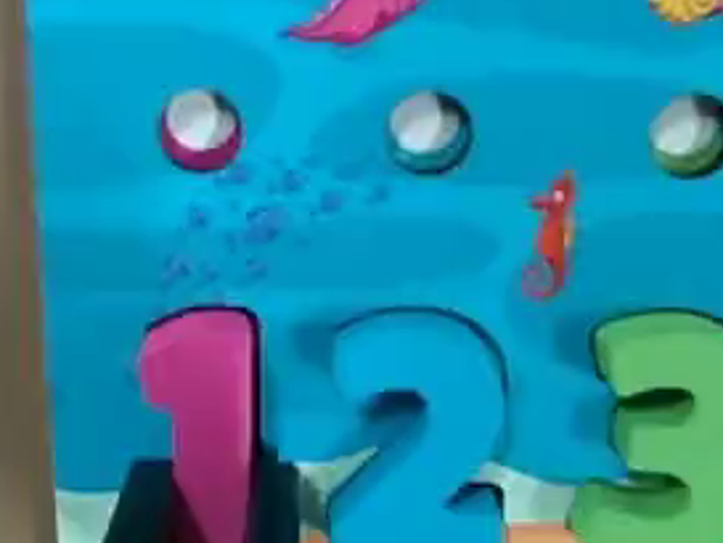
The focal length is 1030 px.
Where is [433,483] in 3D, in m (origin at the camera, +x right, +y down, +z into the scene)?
(0.010, 0.031, 0.158)

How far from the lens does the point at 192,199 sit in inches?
5.85

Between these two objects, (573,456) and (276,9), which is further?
(573,456)

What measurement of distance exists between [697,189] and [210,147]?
71 millimetres

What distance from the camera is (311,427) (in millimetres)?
160

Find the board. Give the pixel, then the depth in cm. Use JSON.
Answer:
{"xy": [533, 67], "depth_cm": 14.5}

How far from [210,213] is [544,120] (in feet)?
0.163

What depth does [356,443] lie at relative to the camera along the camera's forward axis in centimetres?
16.1

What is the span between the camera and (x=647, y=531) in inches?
6.33

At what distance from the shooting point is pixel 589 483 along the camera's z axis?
164 mm

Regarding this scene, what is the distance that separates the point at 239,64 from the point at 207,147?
0.044 ft

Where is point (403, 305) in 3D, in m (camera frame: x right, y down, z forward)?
(0.006, 0.005, 0.155)

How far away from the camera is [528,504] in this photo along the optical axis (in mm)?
166

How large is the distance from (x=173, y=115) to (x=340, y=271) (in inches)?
1.32

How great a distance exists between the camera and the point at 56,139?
0.145 metres

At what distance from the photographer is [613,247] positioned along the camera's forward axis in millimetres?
154
